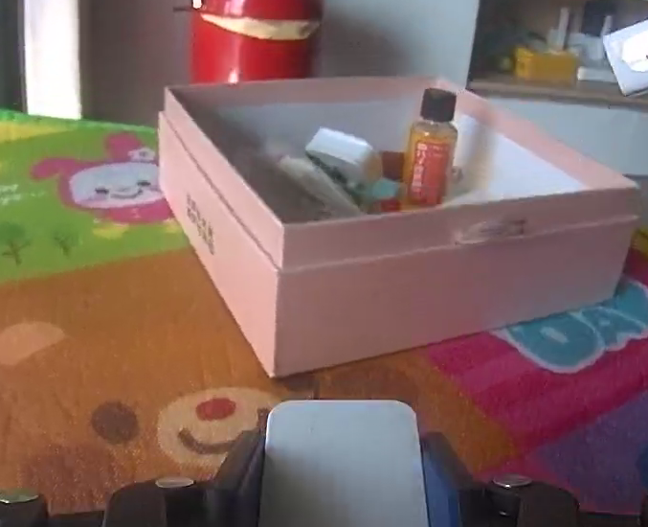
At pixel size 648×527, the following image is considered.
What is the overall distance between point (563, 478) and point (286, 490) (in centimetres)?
16.8

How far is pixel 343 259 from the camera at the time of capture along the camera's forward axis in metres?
0.280

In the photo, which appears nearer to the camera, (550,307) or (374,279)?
(374,279)

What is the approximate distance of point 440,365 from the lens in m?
0.313

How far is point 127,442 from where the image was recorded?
253 millimetres

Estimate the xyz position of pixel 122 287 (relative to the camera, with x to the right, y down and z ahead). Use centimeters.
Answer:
(-10.0, 1.2, 34.4)

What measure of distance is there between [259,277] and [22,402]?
0.358ft

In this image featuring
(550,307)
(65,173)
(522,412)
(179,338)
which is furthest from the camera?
(65,173)

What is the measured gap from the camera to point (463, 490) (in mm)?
103

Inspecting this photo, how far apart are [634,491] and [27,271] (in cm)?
30.4

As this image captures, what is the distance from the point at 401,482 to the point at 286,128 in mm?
358

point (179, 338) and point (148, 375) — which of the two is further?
point (179, 338)

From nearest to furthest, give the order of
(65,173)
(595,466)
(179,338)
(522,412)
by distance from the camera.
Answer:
(595,466), (522,412), (179,338), (65,173)

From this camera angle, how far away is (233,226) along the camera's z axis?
0.307m

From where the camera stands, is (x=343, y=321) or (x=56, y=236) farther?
(x=56, y=236)

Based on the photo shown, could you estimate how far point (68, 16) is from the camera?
1.158 meters

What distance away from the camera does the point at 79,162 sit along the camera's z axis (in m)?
0.474

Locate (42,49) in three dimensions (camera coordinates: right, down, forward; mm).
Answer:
(-506, -386, 1179)

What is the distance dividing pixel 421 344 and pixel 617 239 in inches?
4.78

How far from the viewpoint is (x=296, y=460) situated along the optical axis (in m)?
0.130

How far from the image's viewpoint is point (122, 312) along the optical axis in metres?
0.327

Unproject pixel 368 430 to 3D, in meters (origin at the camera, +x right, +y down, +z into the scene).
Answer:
(0.009, 0.033, 0.137)
